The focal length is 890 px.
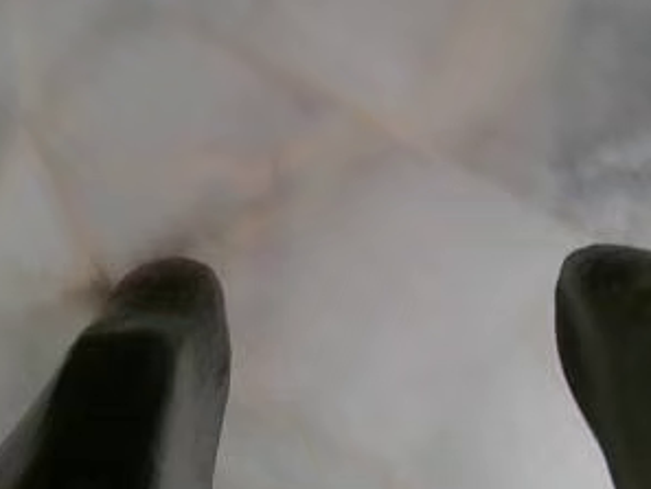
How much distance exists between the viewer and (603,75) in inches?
27.77

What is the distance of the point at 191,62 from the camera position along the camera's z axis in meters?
0.704

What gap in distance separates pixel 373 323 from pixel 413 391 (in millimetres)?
57

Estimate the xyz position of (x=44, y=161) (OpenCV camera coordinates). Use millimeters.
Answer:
(-218, -65, 684)

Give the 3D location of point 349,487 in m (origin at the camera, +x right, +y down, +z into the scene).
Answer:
(0.018, 0.176, 0.644)

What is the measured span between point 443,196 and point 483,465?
0.201 metres

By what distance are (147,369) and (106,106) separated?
2.157 feet

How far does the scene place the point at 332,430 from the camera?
65.0cm

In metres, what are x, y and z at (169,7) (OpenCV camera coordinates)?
(-0.128, -0.194, 0.721)

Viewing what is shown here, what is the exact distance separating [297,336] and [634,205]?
27.7cm

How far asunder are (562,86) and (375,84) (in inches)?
5.80

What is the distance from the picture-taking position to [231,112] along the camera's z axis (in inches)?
27.26

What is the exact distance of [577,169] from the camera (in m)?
0.687

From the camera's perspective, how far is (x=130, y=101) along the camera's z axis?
2.282ft

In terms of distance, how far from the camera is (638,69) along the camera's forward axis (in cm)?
70.8

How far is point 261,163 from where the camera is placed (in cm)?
68.4

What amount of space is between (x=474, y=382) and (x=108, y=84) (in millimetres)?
367

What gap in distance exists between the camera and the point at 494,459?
0.649 meters
